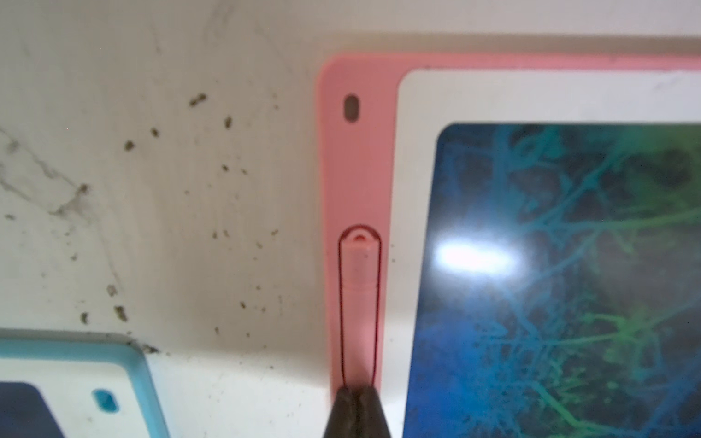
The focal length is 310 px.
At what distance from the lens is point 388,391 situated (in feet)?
0.311

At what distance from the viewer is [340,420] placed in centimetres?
7.8

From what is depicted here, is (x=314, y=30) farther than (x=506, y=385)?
No

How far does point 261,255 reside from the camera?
3.15 inches

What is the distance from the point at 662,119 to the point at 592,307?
0.046 meters

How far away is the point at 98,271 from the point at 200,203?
0.114 ft

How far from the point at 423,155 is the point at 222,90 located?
0.043 meters

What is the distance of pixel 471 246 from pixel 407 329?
0.028 metres

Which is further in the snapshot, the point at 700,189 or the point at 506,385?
the point at 506,385

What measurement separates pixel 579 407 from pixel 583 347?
28mm

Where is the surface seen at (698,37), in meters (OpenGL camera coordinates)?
(0.069, 0.033, -0.060)

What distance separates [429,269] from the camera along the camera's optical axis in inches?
3.00

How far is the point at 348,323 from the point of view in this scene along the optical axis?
3.28 inches

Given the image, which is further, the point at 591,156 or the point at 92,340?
the point at 92,340

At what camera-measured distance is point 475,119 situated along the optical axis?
61 millimetres

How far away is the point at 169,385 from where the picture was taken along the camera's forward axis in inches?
3.92

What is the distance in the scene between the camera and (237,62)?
6.2cm

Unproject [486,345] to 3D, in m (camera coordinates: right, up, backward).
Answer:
(0.039, -0.034, -0.087)

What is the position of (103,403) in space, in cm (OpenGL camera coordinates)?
(-7.6, -5.4, -9.5)

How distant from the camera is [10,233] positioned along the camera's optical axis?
77 mm

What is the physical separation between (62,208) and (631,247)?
13.7cm
